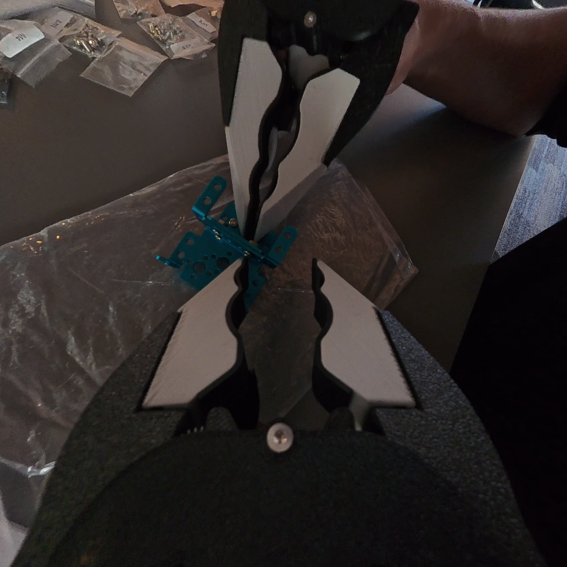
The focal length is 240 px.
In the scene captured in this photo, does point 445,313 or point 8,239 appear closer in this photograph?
point 8,239

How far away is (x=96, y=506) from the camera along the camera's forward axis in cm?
4.2

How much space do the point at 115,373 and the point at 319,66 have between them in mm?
171

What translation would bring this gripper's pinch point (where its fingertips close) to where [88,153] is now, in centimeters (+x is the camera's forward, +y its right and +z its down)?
(1.1, -13.4, -7.5)

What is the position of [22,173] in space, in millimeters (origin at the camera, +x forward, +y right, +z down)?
(149, -163, -69)

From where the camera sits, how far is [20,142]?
0.154 m

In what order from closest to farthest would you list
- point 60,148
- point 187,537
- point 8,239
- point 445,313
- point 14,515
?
1. point 187,537
2. point 14,515
3. point 8,239
4. point 60,148
5. point 445,313

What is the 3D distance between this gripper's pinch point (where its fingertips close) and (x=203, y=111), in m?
0.153

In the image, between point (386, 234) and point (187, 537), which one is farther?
point (386, 234)

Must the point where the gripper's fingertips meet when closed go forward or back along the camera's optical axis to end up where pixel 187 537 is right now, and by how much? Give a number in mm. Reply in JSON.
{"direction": "back", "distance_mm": 114}

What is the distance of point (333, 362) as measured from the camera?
2.88 inches

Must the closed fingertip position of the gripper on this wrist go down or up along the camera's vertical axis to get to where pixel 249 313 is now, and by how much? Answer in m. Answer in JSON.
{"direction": "down", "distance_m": 0.034}

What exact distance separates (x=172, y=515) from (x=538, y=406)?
0.667 feet

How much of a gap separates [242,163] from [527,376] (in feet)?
0.734

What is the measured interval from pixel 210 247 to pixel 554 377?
22.5cm

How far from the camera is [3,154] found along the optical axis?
0.149 m

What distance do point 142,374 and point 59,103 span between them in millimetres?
220

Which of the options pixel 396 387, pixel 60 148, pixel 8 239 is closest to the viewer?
pixel 396 387

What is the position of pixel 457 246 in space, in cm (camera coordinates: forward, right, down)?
(22.3, 16.3, -3.4)

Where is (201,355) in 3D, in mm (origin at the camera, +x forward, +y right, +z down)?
(75, -26, 23)

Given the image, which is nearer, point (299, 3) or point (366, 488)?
point (366, 488)

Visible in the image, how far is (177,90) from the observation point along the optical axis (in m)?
0.200

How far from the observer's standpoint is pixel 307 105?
0.124 meters

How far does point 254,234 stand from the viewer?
0.504ft

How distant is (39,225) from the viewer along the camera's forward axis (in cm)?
14.2

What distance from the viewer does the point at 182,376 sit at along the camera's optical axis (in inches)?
2.69

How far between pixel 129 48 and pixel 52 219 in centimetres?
16.9
